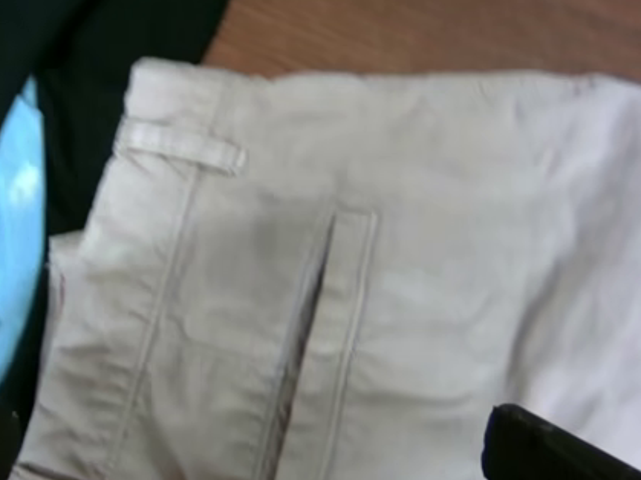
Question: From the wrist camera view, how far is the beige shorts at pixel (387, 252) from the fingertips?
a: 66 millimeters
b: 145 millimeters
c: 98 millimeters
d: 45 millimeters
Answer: b

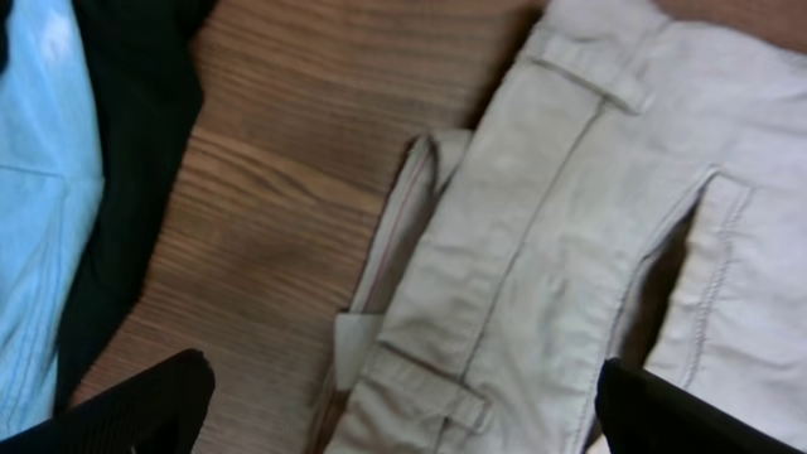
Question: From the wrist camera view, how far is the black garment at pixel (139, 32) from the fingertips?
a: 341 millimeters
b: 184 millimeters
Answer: b

